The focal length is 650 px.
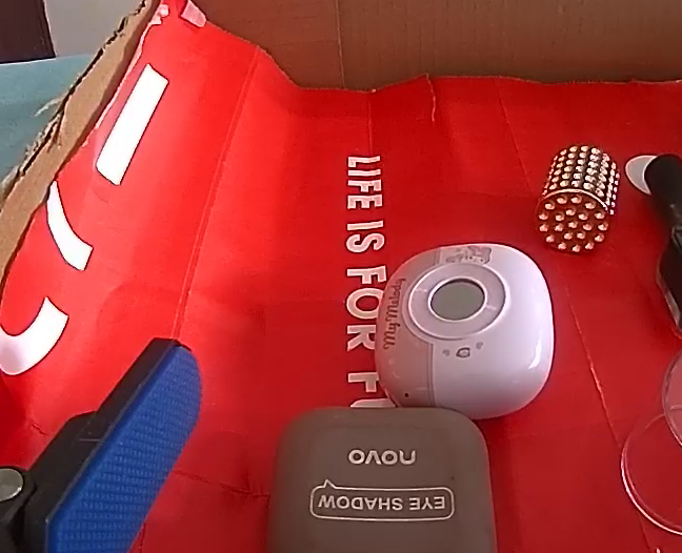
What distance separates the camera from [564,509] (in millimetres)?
143

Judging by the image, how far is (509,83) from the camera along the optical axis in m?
0.280

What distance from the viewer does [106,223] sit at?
18.3 centimetres

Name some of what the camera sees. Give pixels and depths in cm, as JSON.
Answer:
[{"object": "white rounded gadget", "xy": [467, 328], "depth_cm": 15.5}, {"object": "studded gold cylinder", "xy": [578, 199], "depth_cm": 19.3}, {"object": "grey eye-shadow case", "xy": [380, 512], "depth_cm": 13.1}]

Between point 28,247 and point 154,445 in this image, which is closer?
point 154,445

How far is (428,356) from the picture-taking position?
0.509 feet

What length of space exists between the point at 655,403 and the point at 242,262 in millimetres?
129

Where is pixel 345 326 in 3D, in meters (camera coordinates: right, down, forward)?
(0.001, 0.015, 0.193)

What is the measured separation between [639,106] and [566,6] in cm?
5.8

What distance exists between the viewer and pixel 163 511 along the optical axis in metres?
0.143

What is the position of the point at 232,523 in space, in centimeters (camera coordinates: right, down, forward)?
(-2.7, 5.9, 14.6)

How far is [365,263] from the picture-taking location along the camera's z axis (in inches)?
8.31

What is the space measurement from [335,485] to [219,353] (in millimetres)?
57

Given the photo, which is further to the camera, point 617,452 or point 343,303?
point 343,303

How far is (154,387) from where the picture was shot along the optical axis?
10.3 cm

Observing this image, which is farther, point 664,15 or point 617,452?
point 664,15

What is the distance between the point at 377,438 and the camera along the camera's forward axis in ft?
0.472

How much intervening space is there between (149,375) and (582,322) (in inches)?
5.09
